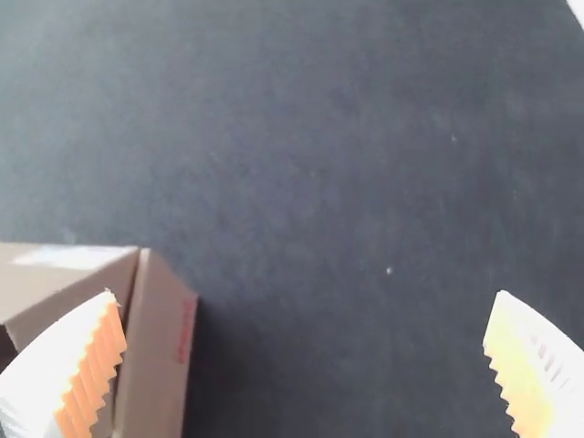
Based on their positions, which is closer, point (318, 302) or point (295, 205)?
point (318, 302)

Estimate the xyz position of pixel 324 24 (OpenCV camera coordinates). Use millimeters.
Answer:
(26, -210, 474)

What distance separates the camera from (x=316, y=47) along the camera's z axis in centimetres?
45.9

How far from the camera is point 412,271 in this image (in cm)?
34.3

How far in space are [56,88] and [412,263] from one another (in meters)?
0.444

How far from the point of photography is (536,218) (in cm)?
34.4

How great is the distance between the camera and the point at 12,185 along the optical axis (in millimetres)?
451

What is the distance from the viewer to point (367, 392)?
0.310 m

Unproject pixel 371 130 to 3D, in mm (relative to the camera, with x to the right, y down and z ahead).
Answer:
(60, -82, 403)

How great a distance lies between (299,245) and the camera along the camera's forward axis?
366 millimetres

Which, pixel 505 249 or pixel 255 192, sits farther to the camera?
pixel 255 192

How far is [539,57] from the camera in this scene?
41.8 centimetres

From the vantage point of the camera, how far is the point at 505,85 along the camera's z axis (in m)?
0.406

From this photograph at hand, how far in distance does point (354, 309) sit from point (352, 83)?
0.677 feet

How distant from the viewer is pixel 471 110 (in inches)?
15.66

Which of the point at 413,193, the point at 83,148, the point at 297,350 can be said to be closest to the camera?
the point at 297,350

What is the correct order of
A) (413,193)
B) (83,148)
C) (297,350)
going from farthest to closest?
(83,148) > (413,193) > (297,350)

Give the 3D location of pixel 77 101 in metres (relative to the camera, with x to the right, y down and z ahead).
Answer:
(-0.244, -0.141, 0.487)

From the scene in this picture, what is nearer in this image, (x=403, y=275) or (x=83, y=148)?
(x=403, y=275)

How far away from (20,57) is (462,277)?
0.624 meters

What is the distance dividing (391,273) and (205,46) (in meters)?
0.309

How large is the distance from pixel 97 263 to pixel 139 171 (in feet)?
0.596

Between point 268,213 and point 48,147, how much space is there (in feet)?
0.867
